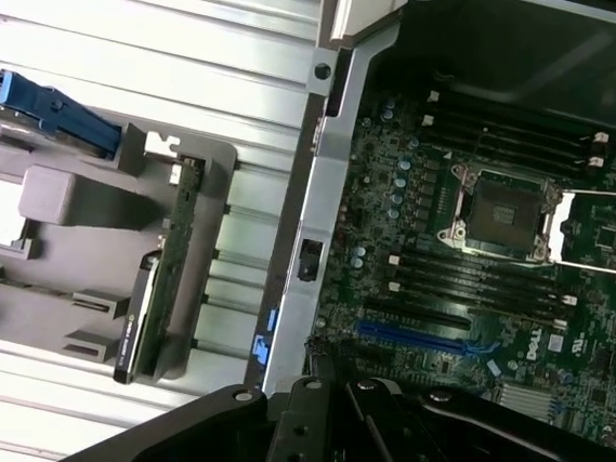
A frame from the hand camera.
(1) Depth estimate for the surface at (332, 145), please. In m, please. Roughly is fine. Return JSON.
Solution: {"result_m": 0.21}
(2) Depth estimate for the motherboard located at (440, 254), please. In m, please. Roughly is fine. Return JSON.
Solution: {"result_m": 0.35}
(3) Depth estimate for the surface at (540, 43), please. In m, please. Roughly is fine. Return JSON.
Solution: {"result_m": 0.26}
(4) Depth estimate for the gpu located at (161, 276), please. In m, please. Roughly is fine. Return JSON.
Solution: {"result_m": 0.29}
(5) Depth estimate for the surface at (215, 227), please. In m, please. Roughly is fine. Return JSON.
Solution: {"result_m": 0.37}
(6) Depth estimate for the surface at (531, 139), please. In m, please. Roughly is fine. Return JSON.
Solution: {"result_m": 0.36}
